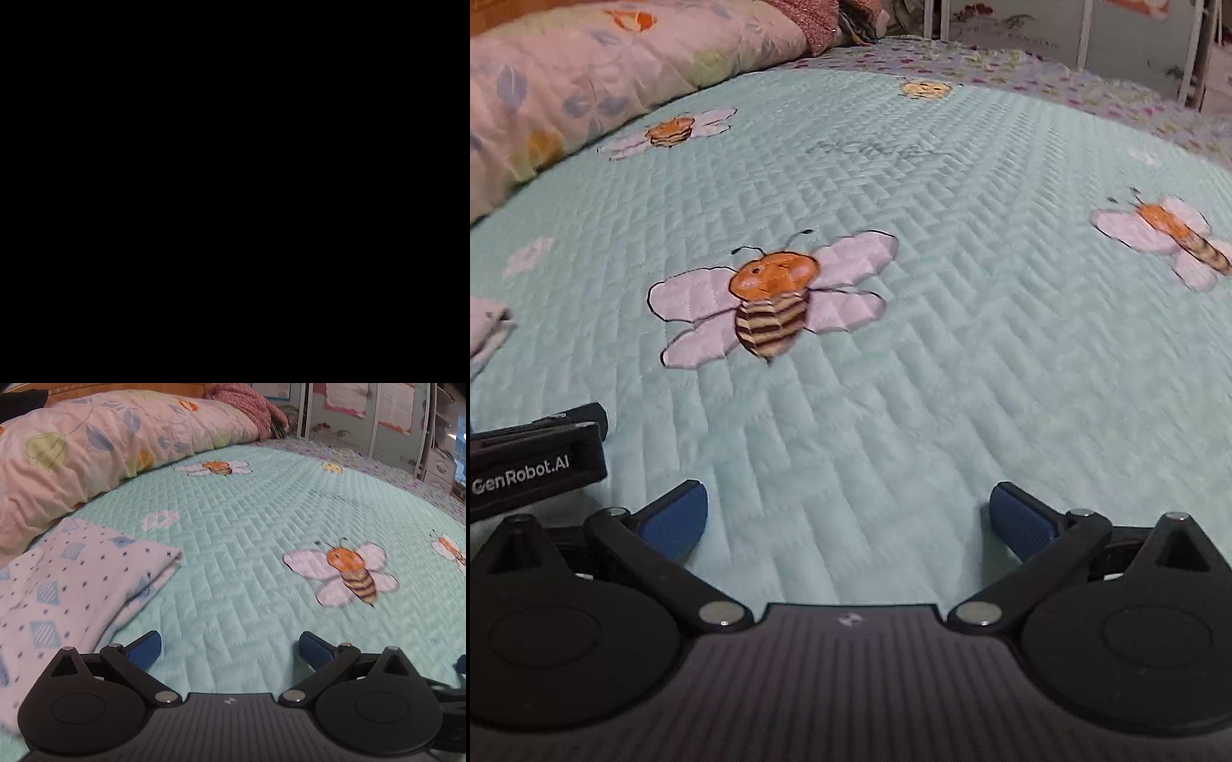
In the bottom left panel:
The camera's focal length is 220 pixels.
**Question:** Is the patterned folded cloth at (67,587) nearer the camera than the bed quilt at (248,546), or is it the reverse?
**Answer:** The patterned folded cloth

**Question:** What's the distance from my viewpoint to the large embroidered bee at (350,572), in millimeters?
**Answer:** 203 mm

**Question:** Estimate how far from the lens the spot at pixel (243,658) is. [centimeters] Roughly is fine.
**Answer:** 14 cm

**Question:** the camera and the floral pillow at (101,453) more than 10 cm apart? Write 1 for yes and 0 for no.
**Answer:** 1

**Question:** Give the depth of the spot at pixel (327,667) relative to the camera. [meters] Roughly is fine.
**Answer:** 0.08 m

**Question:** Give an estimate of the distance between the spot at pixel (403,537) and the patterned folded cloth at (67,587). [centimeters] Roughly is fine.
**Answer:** 45 cm

